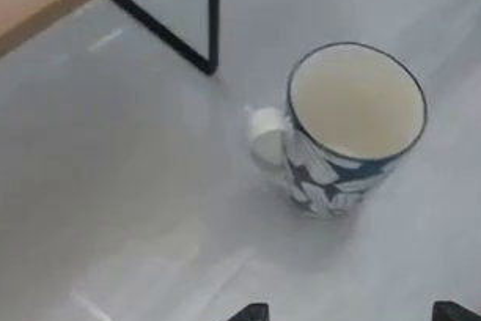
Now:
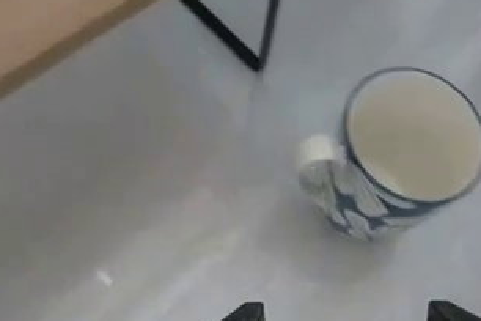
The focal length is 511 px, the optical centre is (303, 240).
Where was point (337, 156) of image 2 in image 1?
[284, 127]
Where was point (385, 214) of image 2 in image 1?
[337, 179]
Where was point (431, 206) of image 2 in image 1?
[380, 164]
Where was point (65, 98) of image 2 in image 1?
[31, 111]
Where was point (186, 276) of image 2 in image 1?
[157, 265]
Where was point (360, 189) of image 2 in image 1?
[309, 156]
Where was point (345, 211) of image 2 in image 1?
[302, 185]
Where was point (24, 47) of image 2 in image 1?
out of view
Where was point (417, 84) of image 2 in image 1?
[354, 57]
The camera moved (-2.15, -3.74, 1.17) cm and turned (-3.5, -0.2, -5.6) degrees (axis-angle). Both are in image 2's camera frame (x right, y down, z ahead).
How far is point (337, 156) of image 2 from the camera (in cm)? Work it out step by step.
Match in image 1: (284, 127)
Lens distortion: small
With the camera's turn undone = (284, 127) rotated by (3.5, 0.2, 5.6) degrees = (298, 93)
Parallax in y = 93 - 156 = -63 px
Pixels from centre = 93 - 240 = -147 px
Depth = (focal length × move down - pixels from centre × move ahead) / parallax = (511 × (-3.74) - (-147) × 1.17) / (-63) = (-1911.14 - (-171.99)) / (-63) = -1739.15 / (-63) = 27.6 cm
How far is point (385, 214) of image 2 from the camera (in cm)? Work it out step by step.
Match in image 1: (337, 179)
Lens distortion: small
With the camera's turn undone = (337, 179) rotated by (3.5, 0.2, 5.6) degrees = (346, 151)
Parallax in y = 151 - 214 = -63 px
Pixels from centre = 151 - 240 = -89 px
Depth = (focal length × move down - pixels from centre × move ahead) / parallax = (511 × (-3.74) - (-89) × 1.17) / (-63) = (-1911.14 - (-104.13)) / (-63) = -1807.01 / (-63) = 28.7 cm
